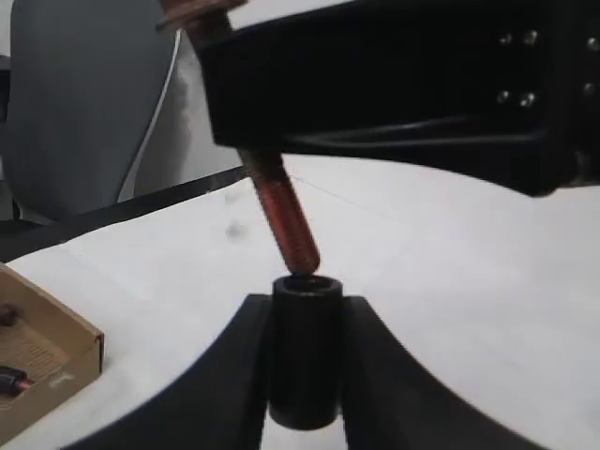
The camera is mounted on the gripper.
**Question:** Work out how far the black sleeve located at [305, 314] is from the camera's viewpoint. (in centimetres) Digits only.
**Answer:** 10.3

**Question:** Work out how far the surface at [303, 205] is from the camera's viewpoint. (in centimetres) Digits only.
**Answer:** 70.1

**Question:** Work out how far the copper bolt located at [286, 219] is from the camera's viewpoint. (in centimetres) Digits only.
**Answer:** 11.1

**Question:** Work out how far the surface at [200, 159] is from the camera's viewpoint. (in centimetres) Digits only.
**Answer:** 91.7

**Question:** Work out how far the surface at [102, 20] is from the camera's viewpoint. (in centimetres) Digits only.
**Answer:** 85.7

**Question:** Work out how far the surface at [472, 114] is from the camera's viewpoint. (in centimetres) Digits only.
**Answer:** 9.7

